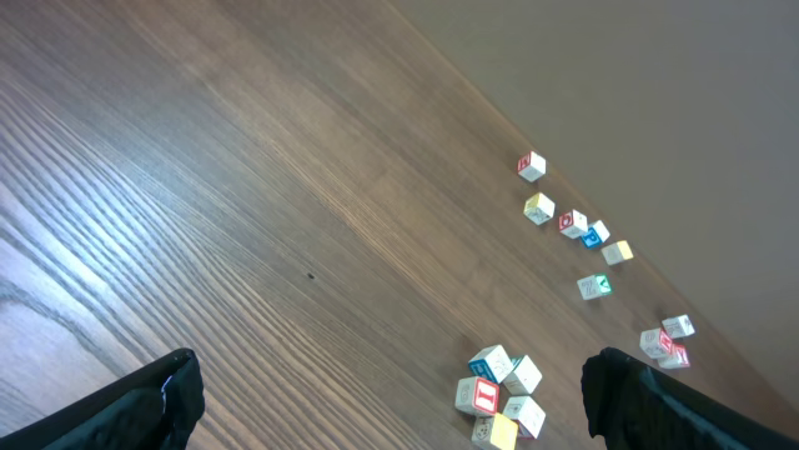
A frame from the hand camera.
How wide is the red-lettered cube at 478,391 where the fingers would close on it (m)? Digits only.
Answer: 0.039
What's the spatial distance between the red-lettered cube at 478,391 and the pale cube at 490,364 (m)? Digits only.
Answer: 0.032
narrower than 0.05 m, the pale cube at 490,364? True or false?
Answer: true
